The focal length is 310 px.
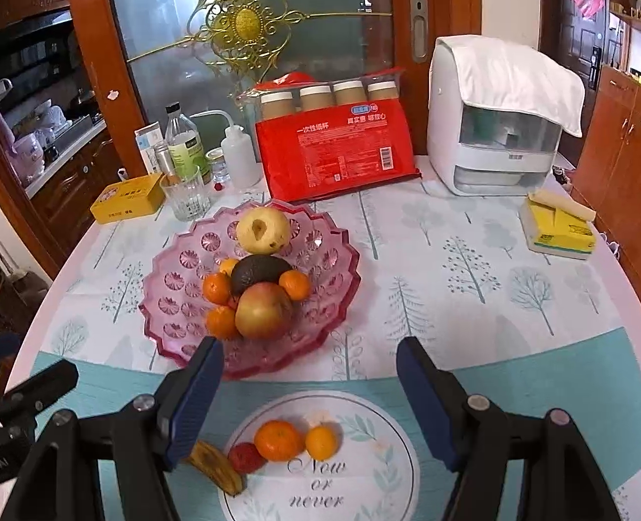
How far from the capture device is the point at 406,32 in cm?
47.7

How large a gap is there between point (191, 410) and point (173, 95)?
0.74 metres

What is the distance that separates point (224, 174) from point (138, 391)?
18.80 inches

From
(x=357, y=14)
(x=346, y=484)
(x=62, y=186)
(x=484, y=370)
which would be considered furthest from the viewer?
(x=62, y=186)

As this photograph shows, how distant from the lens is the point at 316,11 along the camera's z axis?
0.47m

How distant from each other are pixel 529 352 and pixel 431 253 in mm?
209

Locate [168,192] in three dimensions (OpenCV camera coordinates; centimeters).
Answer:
(-28.2, -12.6, 50.8)

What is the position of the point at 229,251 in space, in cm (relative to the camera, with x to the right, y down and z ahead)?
(-13.7, -1.4, 44.5)

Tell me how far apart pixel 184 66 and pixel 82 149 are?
1178 mm

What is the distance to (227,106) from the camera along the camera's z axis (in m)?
0.63

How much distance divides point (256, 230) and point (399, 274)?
0.21 m

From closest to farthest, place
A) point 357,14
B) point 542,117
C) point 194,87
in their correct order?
point 542,117 < point 357,14 < point 194,87

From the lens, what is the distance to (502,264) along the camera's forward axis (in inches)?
16.34

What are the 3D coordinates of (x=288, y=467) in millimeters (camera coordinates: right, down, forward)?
(-31, 211, 258)

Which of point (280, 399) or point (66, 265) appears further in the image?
point (66, 265)

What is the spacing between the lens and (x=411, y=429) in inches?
10.86

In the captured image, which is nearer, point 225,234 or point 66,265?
point 225,234

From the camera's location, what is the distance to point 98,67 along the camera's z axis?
47.3cm

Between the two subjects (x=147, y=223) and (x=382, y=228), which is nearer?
(x=382, y=228)

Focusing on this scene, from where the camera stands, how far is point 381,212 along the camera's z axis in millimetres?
520

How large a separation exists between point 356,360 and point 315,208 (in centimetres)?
29.7

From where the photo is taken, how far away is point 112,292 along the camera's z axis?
0.44 meters

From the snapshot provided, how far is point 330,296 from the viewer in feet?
1.16
